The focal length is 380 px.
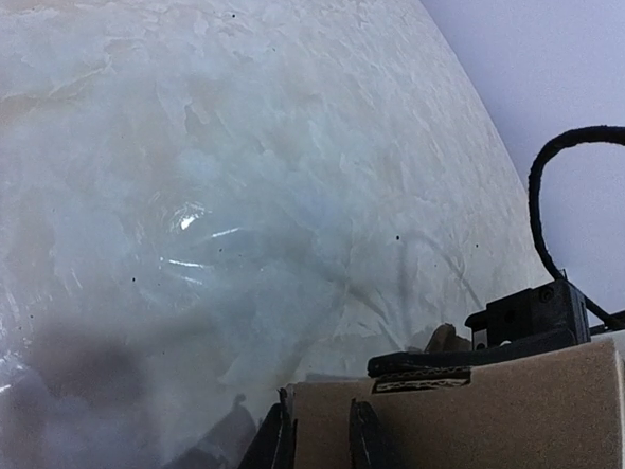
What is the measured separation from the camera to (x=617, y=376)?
5.4 cm

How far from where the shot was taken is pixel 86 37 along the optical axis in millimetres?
114

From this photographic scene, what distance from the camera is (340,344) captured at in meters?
0.155

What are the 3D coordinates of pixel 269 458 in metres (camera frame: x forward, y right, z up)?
(0.067, -0.009, -0.046)

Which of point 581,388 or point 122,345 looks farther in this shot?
point 122,345

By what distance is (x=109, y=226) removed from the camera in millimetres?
104

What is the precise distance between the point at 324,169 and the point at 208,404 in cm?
12.3

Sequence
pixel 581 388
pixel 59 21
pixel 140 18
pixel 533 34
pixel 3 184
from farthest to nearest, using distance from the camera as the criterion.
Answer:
pixel 533 34 > pixel 140 18 > pixel 59 21 > pixel 3 184 > pixel 581 388

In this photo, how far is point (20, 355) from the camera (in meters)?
0.074

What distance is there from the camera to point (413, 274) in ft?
0.699

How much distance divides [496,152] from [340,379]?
1.467 ft

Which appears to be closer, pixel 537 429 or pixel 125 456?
pixel 537 429

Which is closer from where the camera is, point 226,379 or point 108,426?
point 108,426

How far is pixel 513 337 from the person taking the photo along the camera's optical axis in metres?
0.144

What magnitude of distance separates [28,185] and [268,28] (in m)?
0.163

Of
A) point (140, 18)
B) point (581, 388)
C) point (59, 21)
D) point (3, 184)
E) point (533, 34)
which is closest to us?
point (581, 388)

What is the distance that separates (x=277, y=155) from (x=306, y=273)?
0.180ft

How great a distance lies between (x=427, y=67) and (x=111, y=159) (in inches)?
14.76

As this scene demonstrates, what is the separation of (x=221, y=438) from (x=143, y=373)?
3.3 cm

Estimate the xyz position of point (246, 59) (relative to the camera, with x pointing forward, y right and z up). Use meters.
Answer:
(0.173, -0.034, 0.088)

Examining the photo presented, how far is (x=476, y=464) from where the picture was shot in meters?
0.069

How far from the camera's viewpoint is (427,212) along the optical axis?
9.90 inches

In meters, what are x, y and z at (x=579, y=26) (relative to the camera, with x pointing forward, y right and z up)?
(0.439, 0.441, 0.343)
